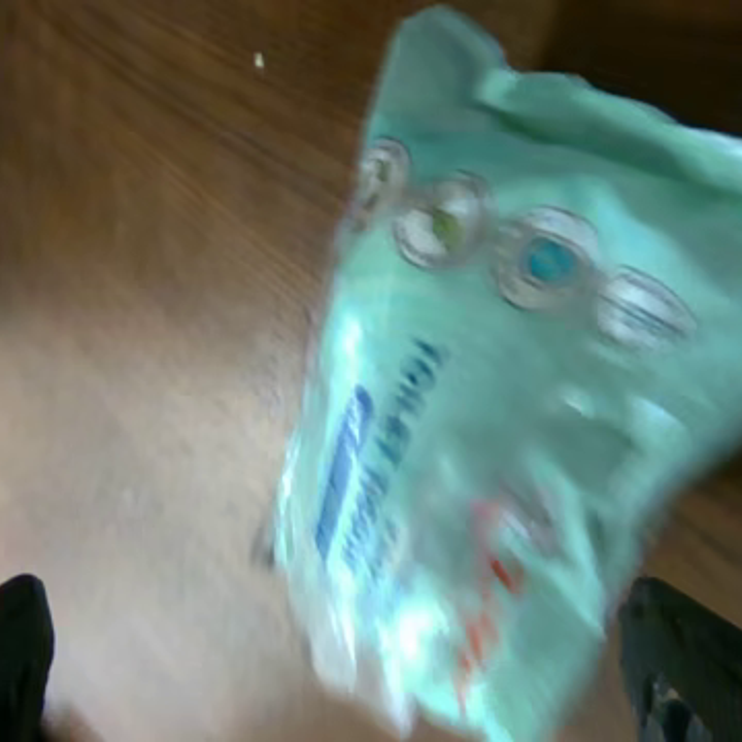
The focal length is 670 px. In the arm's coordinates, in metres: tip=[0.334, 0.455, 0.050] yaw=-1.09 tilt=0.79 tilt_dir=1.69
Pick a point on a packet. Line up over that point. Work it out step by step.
Packet: at (615, 275)
Spot straight below the gripper: (389, 579)
Offset right in the image ~ 0.028 m
Offset up in the image ~ 0.047 m
Image right, in the arm's axes = (cos(yaw), sin(yaw)) = (cos(-1.09), sin(-1.09)) = (0.462, -0.887)
Image up, in the arm's axes = (-sin(yaw), cos(yaw)) = (0.887, 0.462)
Move = offset right * image right + offset up * image up = 0.028 * (0.462, -0.887) + 0.047 * (0.887, 0.462) = (0.055, -0.003) m
New position = tip + move = (0.334, 0.455) + (0.055, -0.003) = (0.389, 0.452) m
Distance to move = sqrt(0.055**2 + (-0.003)**2) = 0.055 m
Already lined up (within 0.02 m)? 0.055 >= 0.02, so no
